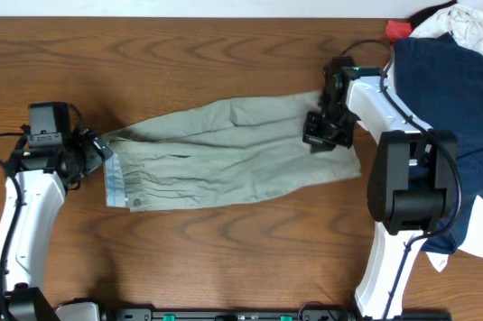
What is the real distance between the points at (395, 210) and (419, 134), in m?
0.105
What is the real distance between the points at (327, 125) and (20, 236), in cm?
60.5
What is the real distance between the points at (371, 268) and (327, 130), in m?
0.300
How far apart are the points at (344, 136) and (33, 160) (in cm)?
61.6
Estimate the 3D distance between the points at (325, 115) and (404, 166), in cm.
31.6
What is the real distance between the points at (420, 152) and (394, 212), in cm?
9.3
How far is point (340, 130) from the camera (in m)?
0.821
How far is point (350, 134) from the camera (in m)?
0.874
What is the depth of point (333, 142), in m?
0.860
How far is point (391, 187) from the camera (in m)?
0.534
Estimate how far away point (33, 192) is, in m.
0.516
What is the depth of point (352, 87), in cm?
68.2
